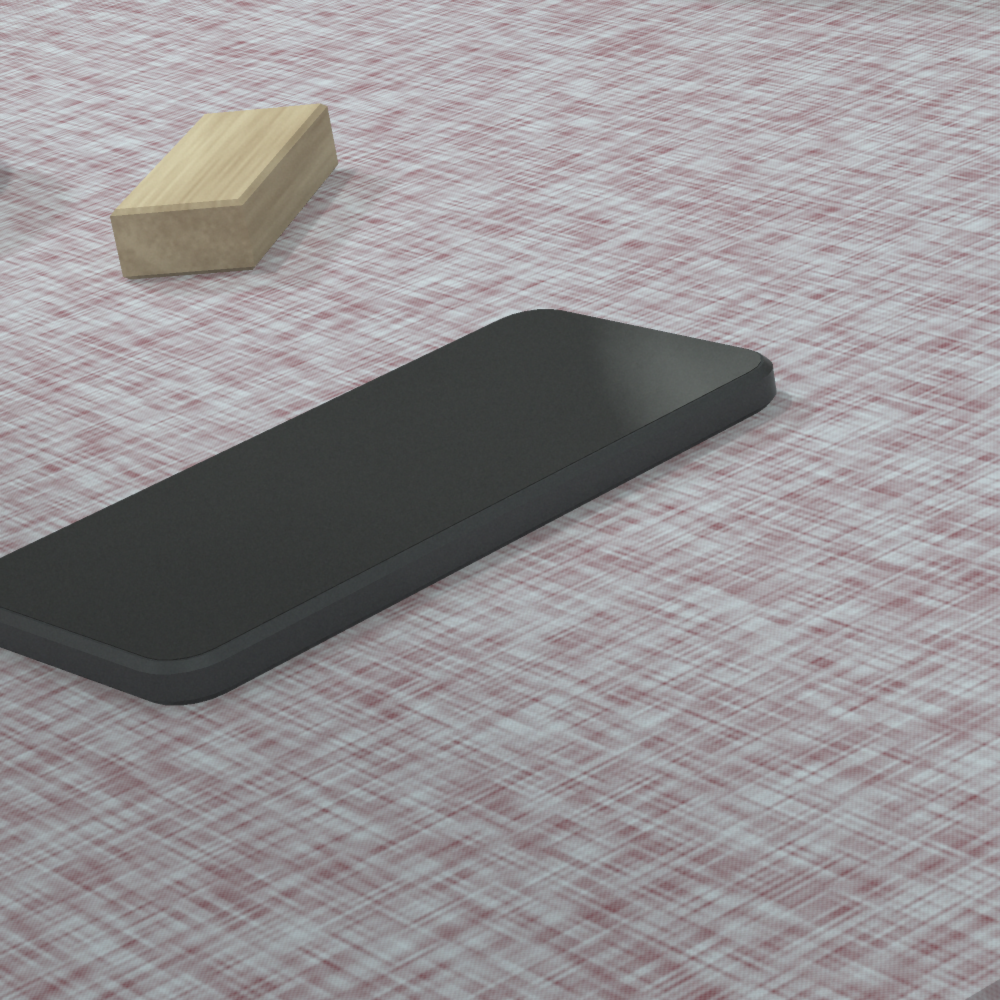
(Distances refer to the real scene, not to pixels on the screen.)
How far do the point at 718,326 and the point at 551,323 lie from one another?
0.110 feet

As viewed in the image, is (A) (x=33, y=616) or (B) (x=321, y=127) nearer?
(A) (x=33, y=616)

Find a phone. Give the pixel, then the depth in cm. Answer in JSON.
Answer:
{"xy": [365, 501], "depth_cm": 65.4}

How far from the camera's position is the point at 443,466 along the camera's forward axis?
0.664 meters

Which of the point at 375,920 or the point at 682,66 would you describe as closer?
the point at 375,920

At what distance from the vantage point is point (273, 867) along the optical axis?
0.551m

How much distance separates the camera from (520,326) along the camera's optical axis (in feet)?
2.375

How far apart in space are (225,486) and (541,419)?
5.9cm

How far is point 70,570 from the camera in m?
0.648

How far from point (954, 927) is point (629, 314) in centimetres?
26.2

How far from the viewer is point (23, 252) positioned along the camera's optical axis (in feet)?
2.782

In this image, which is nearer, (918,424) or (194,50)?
(918,424)

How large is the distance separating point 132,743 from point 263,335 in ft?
0.609

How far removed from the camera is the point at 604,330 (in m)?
0.714

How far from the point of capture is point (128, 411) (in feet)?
2.429

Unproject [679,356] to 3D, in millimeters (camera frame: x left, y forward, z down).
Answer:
(-33, 695, -27)

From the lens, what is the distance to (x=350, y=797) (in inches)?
22.36

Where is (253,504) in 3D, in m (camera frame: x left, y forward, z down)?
(0.044, 0.662, 0.001)
